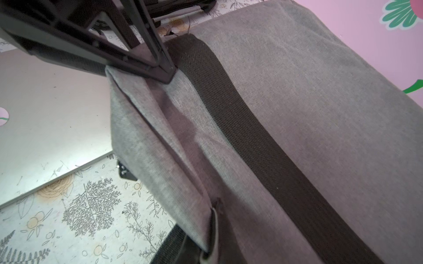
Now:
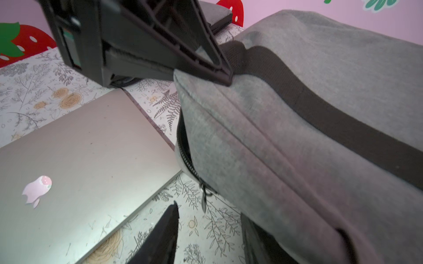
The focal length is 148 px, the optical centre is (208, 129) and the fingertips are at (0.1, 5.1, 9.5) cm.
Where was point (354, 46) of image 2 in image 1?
[328, 64]
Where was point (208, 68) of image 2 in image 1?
[140, 66]
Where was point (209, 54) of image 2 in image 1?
[149, 48]
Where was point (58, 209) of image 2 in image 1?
[13, 143]
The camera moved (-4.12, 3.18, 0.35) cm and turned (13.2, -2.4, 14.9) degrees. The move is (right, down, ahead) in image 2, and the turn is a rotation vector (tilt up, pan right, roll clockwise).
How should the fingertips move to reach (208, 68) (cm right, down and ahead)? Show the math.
Match in image 1: (140, 66)
Lens distortion: small
Corrected for the turn = (140, 66) rotated by (-13.2, 2.4, -14.9) degrees = (142, 121)
Disparity in x = 142 - 208 = -66 px
Pixels from centre = 142 - 208 = -66 px
Depth = (focal length * move right - pixels from centre * move ahead) / disparity = (148 * (-4.12) - (-66) * 0.35) / (-66) = (-609.76 - (-23.1)) / (-66) = -586.66 / (-66) = 8.9 cm
Right of the camera ~ 0.0 cm
Down from the camera ~ -3.4 cm
From the fingertips = (right, down, depth) - fingertips = (0.0, -3.4, 8.9) - (0.1, 5.1, 9.5) = (-0.1, -8.5, -0.6) cm
Would the fingertips close on that exact spot? no
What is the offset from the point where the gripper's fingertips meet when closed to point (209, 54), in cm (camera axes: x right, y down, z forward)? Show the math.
Match in image 1: (149, 48)
Lens distortion: small
Corrected for the turn = (149, 48) rotated by (-13.2, 2.4, -14.9) degrees = (148, 103)
Disparity in x = 148 - 209 = -61 px
Pixels from centre = 148 - 208 = -60 px
Depth = (focal length * move right - pixels from centre * move ahead) / disparity = (148 * (-4.12) - (-60) * 0.35) / (-61) = (-609.76 - (-21)) / (-61) = -588.76 / (-61) = 9.7 cm
Right of the camera ~ 0.0 cm
Down from the camera ~ -4.6 cm
From the fingertips = (right, down, depth) - fingertips = (0.0, -4.6, 9.7) - (0.1, 5.1, 9.5) = (-0.1, -9.7, 0.2) cm
Would the fingertips close on that exact spot? no
